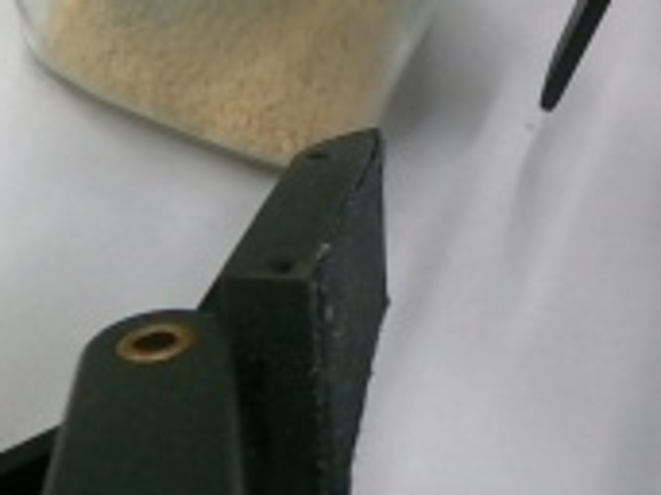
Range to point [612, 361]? 17.4 cm
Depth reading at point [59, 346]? 15.9 cm
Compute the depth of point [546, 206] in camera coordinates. 18.5 cm
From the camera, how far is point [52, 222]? 16.7 cm
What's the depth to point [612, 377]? 17.3 cm
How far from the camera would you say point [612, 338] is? 17.6 cm
